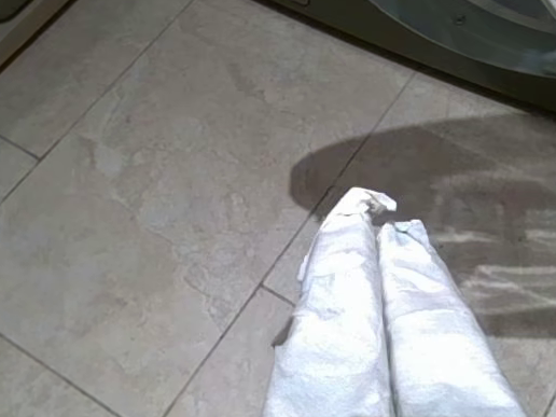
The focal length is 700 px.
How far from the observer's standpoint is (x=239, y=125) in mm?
914

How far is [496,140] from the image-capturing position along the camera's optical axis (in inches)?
33.94

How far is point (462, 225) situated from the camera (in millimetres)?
810

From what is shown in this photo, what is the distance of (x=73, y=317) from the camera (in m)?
0.792

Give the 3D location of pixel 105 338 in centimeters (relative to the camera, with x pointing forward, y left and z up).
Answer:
(77.6, 19.0, -14.3)

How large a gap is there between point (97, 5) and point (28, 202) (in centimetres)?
33.1

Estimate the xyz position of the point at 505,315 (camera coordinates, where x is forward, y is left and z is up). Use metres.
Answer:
(0.747, -0.243, -0.114)

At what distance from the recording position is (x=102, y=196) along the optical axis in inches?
34.45

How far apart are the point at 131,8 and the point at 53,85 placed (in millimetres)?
165

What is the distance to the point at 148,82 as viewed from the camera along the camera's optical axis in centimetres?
96.5

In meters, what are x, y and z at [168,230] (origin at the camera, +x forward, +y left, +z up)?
(0.843, 0.130, -0.026)

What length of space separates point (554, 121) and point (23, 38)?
70.4 centimetres

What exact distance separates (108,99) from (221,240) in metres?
0.270

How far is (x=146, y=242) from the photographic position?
83.6 cm

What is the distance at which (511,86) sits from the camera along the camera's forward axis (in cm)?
87.6

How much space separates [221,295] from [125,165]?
0.731ft

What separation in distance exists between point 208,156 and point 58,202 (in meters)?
0.189

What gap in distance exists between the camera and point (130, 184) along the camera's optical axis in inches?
34.71
